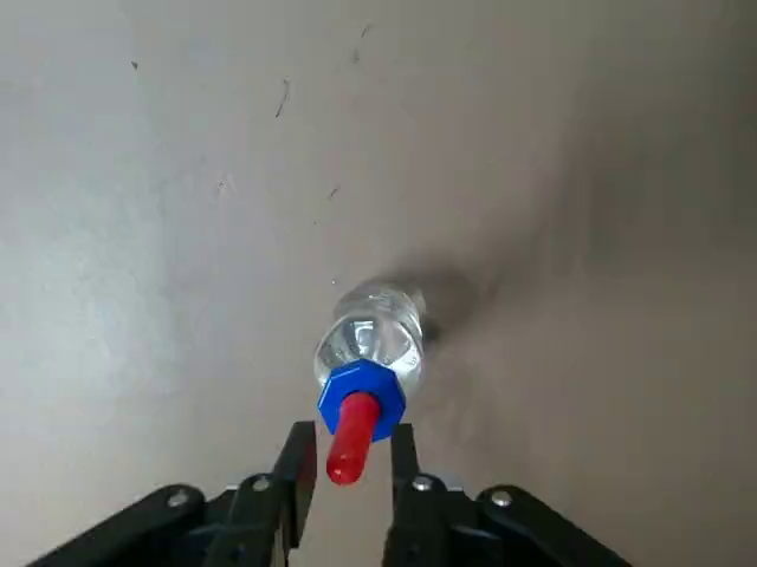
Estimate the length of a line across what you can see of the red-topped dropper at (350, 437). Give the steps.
Actual size ≈ 1.3 cm
Opposite edges: (335, 433), (370, 444)
Size in pixels = √((370 − 335)² + (444 − 433)²) = 37 px
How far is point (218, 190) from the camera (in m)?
0.273
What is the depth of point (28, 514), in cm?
33.9
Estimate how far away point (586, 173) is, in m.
0.263
